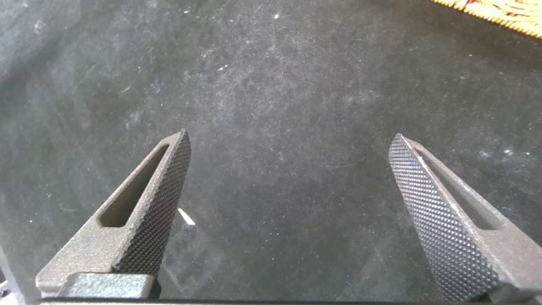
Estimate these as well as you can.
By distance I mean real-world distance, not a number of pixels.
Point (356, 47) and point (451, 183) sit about 17.5 centimetres from each other.
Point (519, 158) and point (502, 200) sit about 3.0 centimetres from each other.
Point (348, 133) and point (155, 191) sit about 16.1 centimetres from each other.
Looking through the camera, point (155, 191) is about 9.6 centimetres away.
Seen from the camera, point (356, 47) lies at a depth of 23.3 centimetres.
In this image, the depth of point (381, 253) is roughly 18.6 centimetres.
